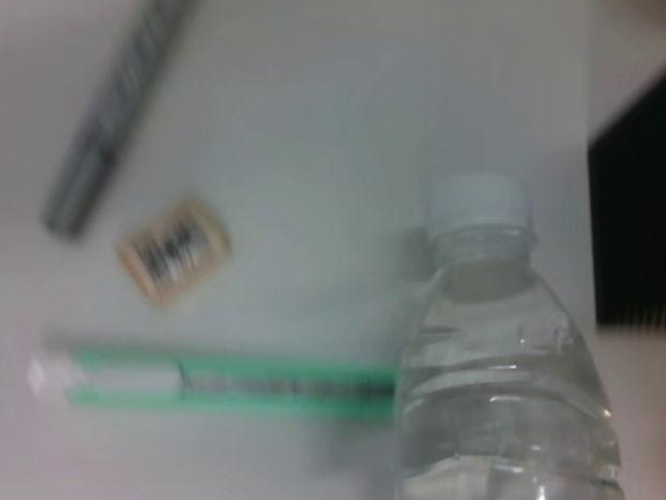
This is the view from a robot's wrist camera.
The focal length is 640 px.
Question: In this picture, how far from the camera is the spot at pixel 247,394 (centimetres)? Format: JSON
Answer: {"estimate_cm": 22.5}

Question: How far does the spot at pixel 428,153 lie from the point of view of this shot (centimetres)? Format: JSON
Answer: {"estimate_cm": 25.4}

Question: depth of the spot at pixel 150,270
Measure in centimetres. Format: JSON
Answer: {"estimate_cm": 22.8}

